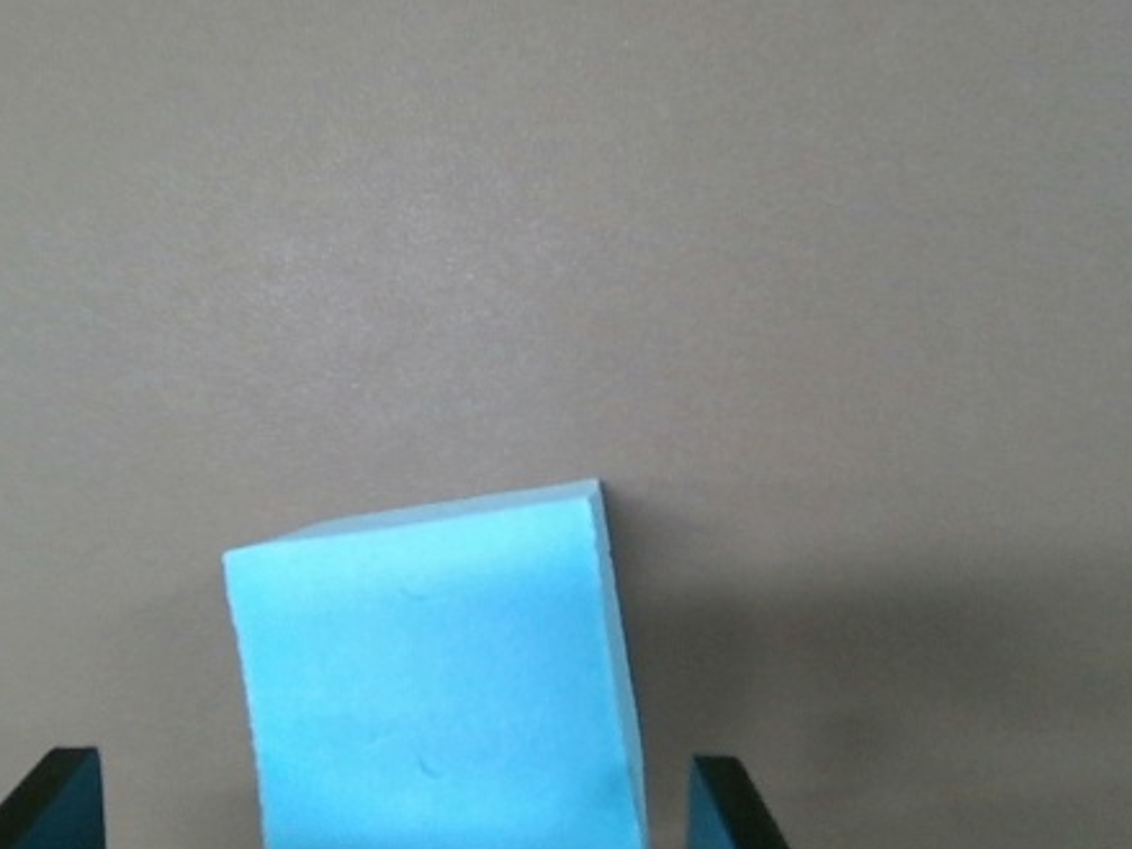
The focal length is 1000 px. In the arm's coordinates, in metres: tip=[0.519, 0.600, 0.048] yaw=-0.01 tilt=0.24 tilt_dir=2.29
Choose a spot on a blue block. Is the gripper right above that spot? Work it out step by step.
Blue block: at (430, 652)
Spot straight below the gripper: (404, 775)
Gap right in the image ≈ 0.006 m
Gap up in the image ≈ 0.021 m
Image right, in the arm's axes = (cos(yaw), sin(yaw)) = (cos(-0.01), sin(-0.01)) = (1.000, -0.010)
Image up, in the arm's axes = (-sin(yaw), cos(yaw)) = (0.010, 1.000)
Move = gap right × image right + gap up × image up = 0.006 × (1.000, -0.010) + 0.021 × (0.010, 1.000) = (0.006, 0.021) m
Goal = tip + move = (0.519, 0.600) + (0.006, 0.021) = (0.525, 0.621) m
Distance to move = √(0.006² + 0.021²) = 0.022 m
Lined up (within 0.02 m)? 0.022 ≥ 0.02, so no
